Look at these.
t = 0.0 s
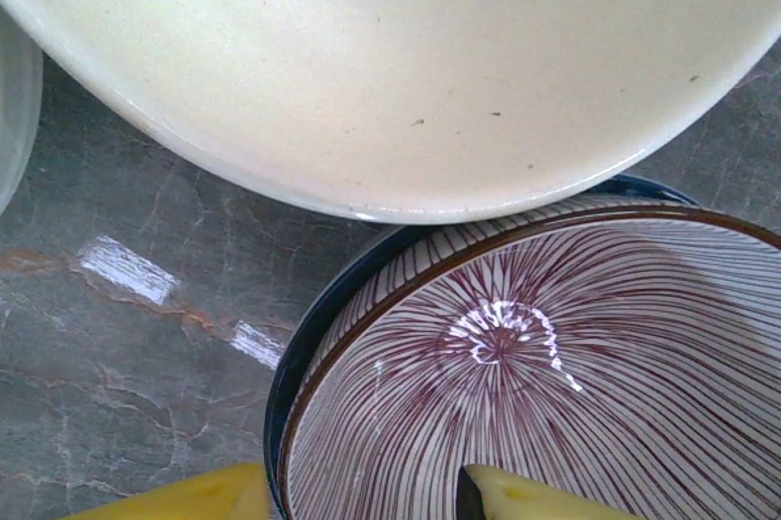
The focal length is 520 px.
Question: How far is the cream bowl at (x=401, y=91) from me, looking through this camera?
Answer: Roughly 96 mm.

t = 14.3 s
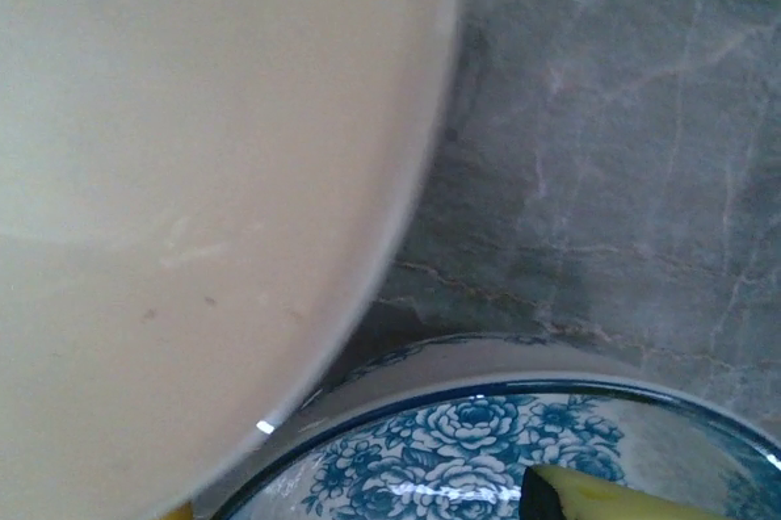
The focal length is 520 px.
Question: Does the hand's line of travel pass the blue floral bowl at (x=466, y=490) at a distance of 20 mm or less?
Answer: No.

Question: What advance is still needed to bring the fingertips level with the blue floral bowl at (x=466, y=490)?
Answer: Roughly 33 mm.

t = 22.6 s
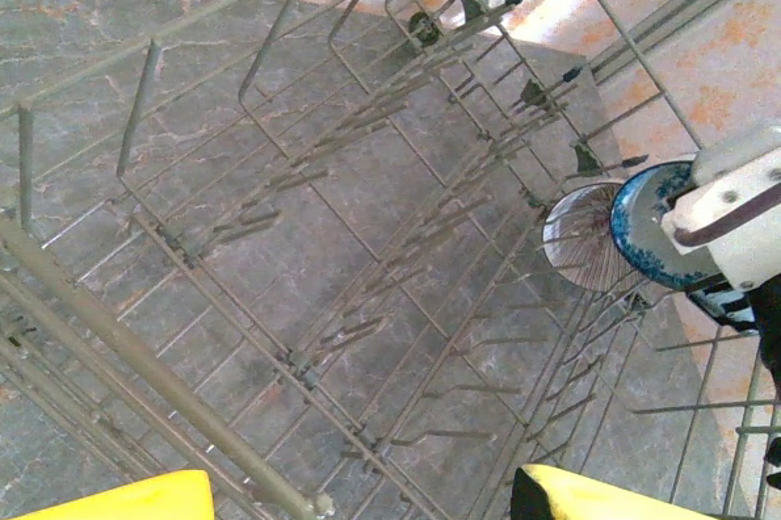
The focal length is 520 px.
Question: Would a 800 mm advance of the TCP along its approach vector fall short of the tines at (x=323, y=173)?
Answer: No.

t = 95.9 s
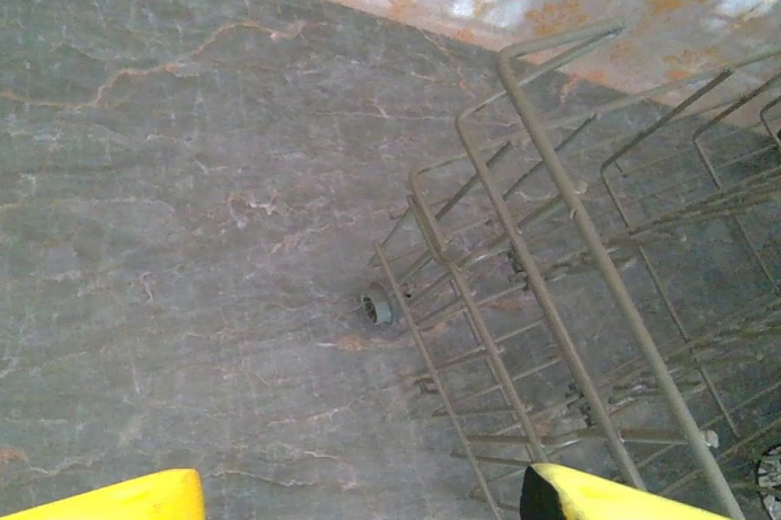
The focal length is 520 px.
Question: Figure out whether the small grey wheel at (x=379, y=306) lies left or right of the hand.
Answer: Right.

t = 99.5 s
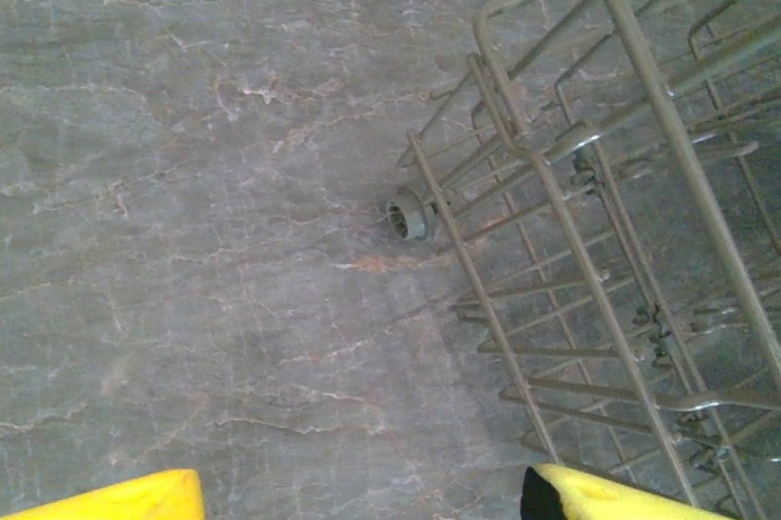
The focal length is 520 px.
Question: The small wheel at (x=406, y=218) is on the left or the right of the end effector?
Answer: Right.

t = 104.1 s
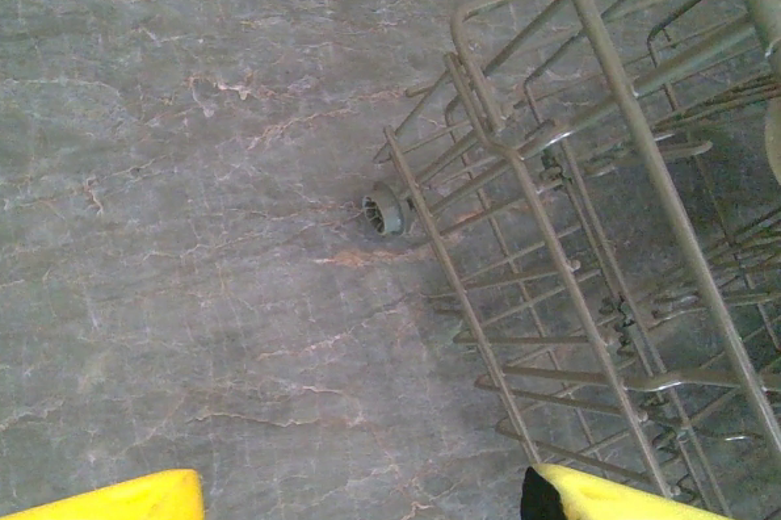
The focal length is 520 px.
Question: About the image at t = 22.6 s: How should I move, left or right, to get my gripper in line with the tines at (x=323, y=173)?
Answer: Left.

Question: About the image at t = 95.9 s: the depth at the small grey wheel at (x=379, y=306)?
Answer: Roughly 368 mm.

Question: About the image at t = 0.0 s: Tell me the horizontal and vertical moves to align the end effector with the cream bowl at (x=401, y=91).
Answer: Right 7 mm, up 65 mm.

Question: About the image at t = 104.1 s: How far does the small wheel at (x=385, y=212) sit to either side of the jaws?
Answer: Right 13 mm.

